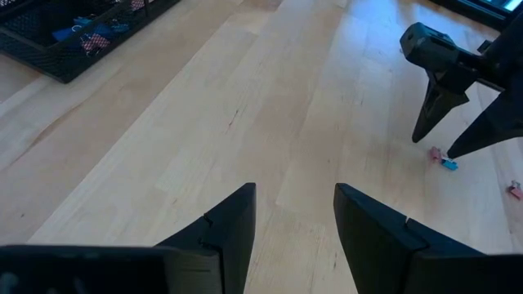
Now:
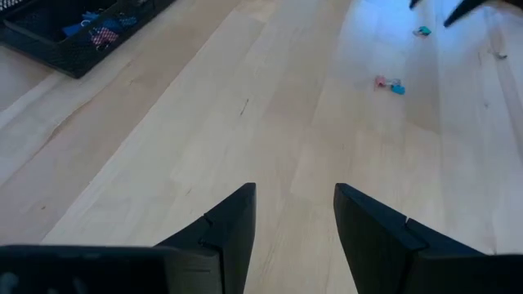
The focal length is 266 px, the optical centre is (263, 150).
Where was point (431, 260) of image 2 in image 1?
on the gripper
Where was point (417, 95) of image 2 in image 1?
[402, 111]
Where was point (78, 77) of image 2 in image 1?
[66, 83]
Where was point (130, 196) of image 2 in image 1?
[114, 205]
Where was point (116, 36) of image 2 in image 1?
[107, 42]
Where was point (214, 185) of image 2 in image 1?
[200, 196]
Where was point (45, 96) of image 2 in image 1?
[31, 100]
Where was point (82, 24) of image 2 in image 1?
[74, 29]
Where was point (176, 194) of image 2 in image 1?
[161, 204]
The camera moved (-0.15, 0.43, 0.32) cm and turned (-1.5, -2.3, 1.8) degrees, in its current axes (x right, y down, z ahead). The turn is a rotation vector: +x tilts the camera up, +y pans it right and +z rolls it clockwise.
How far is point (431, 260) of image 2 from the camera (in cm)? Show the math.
In image 1: it moves with the camera, so can't triangulate
Depth by eye ≈ 4.9 cm
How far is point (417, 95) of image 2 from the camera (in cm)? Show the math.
In image 1: (402, 111)
Lens distortion: small
With the camera's turn undone = (402, 111) rotated by (1.5, 2.3, -1.8) degrees = (415, 98)
Disparity in y = 98 − 95 = 3 px, too small to triangulate
Depth by eye ≈ 32.5 cm
